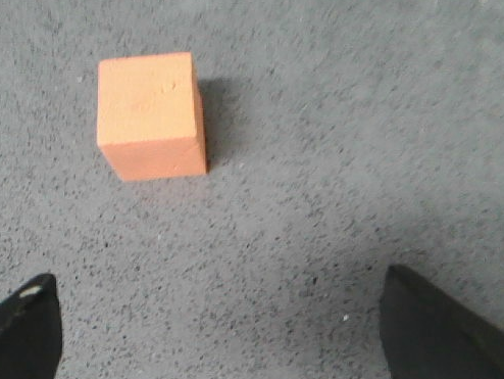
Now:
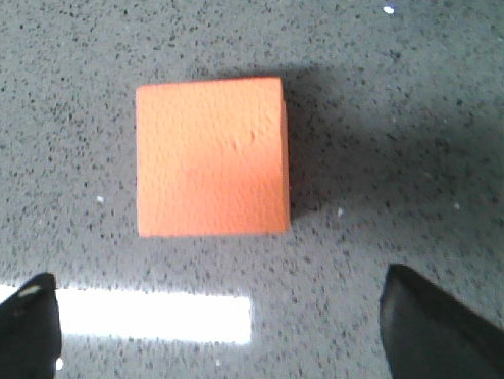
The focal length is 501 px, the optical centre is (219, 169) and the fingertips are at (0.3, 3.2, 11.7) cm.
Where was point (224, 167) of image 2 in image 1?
[156, 102]
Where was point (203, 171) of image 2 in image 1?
[142, 105]
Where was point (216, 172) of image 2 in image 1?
[150, 105]
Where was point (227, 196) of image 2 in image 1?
[157, 119]
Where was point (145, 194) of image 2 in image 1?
[103, 120]
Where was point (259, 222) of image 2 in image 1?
[178, 132]
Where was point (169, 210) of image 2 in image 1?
[119, 128]
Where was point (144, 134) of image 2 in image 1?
[103, 85]
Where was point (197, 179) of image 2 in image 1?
[138, 110]
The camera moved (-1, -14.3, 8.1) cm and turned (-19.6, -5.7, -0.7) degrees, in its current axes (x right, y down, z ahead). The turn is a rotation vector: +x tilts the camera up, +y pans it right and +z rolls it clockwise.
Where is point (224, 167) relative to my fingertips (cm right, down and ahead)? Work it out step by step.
Match in image 1: (156, 102)
Lens distortion: small
Without the rotation = (156, 102) rotated by (19.6, 5.7, 0.7) degrees = (204, -88)
Shift in y = -88 - 167 = -255 px
Pixels from centre = -88 - 169 = -257 px
Depth = (focal length · move down - pixels from centre · move ahead) / shift = (501 · (-14.3) - (-257) · 8.1) / (-255) = (-7164.3 - (-2081.7)) / (-255) = -5082.6 / (-255) = 19.9 cm
Right of the camera = (x - centre x) · depth / focal length = (224 - 219) · 19.9 / 501 = 0.2 cm
Down from the camera = (y - centre y) · depth / focal length = (167 - 169) · 19.9 / 501 = -0.1 cm
From the fingertips = (right, down, depth) - fingertips = (0.2, -0.1, 19.9) - (0.3, 3.2, 11.7) = (-0.1, -3.3, 8.2) cm
If I closed now, would that point be between the fingertips? no
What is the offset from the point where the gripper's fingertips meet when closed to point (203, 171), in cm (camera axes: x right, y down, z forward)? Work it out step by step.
Match in image 1: (142, 105)
Lens distortion: small
Without the rotation = (142, 105) rotated by (19.6, 5.7, 0.7) degrees = (189, -84)
Shift in y = -84 - 171 = -255 px
Pixels from centre = -84 - 169 = -253 px
Depth = (focal length · move down - pixels from centre · move ahead) / shift = (501 · (-14.3) - (-253) · 8.1) / (-255) = (-7164.3 - (-2049.3)) / (-255) = -5115 / (-255) = 20.1 cm
Right of the camera = (x - centre x) · depth / focal length = (203 - 219) · 20.1 / 501 = -0.6 cm
Down from the camera = (y - centre y) · depth / focal length = (171 - 169) · 20.1 / 501 = 0.1 cm
From the fingertips = (right, down, depth) - fingertips = (-0.6, 0.1, 20.1) - (0.3, 3.2, 11.7) = (-0.9, -3.1, 8.4) cm
If I closed now, would that point be between the fingertips? no
